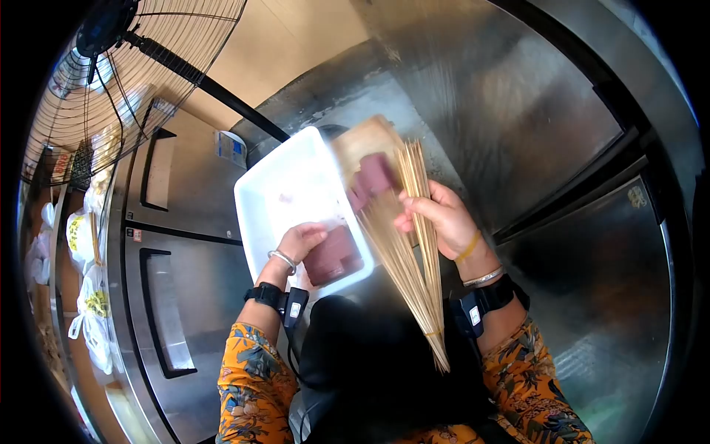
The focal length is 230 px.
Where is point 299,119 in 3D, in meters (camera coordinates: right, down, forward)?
(-0.332, -0.553, 1.045)

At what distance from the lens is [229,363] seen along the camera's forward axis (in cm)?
23.4

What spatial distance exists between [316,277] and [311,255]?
0.050 metres

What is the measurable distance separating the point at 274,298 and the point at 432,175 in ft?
2.470

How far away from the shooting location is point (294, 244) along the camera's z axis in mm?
395

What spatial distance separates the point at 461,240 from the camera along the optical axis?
0.247 meters

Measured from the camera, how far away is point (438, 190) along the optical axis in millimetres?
280

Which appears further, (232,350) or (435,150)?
(435,150)

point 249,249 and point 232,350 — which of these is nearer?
point 232,350

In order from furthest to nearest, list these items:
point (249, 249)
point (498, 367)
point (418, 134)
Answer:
1. point (418, 134)
2. point (249, 249)
3. point (498, 367)

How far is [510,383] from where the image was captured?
198 millimetres

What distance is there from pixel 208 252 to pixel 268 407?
56.6 cm

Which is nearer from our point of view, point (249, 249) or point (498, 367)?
point (498, 367)

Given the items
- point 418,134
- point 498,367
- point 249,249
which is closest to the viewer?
point 498,367

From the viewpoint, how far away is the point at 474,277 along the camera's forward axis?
25.8 centimetres

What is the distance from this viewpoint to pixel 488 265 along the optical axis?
24.7 centimetres

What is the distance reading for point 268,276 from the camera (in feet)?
1.119

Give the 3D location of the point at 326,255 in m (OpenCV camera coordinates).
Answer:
(-0.078, 0.058, 0.469)

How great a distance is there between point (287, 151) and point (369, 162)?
246mm

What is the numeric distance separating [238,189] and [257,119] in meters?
0.235

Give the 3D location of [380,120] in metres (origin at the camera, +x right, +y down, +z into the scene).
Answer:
(0.042, -0.274, 0.541)

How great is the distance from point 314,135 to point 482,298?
17.75 inches

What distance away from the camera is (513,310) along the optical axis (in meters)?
0.235
